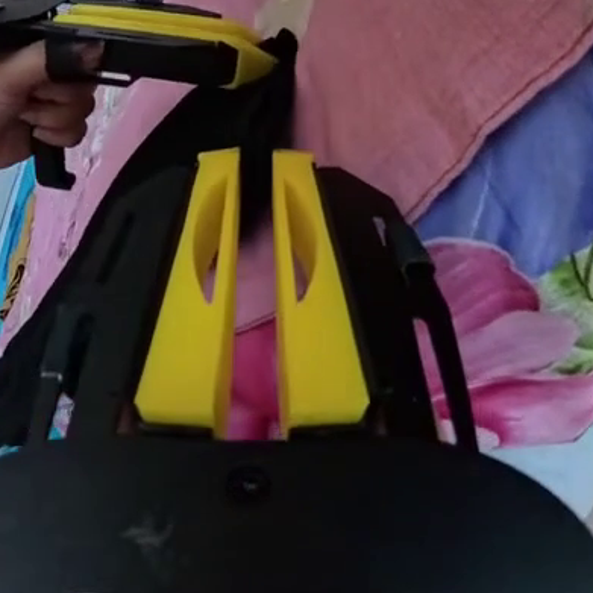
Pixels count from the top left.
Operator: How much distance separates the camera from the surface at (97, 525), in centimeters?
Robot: 4.9
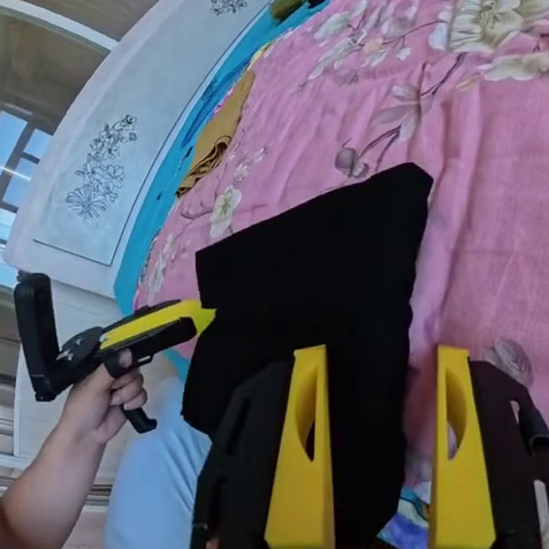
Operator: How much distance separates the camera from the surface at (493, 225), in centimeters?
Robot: 15.6
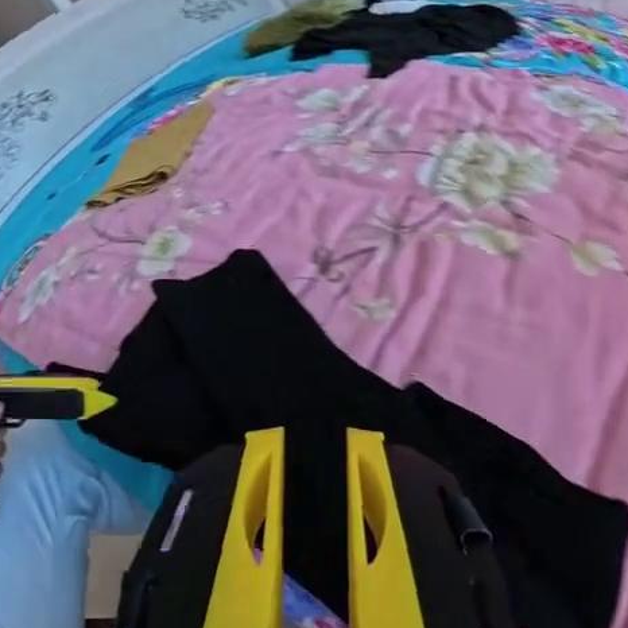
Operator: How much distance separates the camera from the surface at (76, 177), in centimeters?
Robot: 103.2
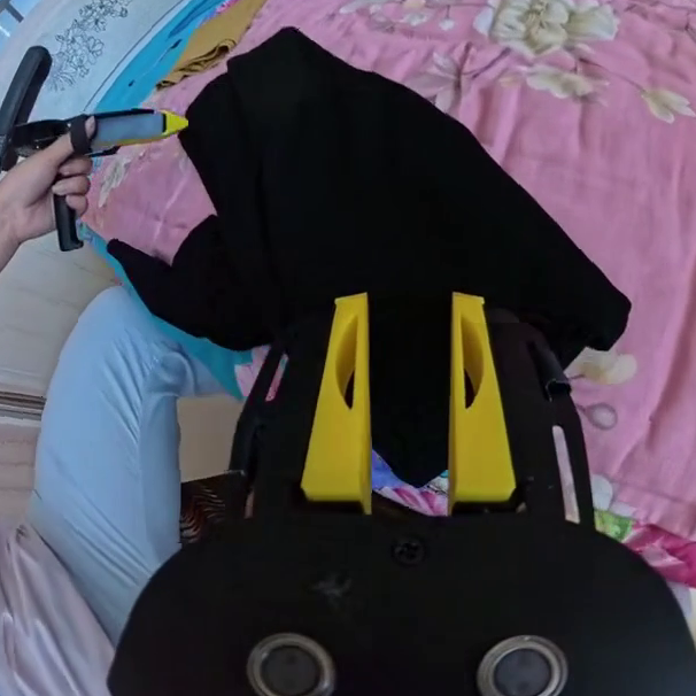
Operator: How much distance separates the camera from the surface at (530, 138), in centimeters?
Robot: 18.5
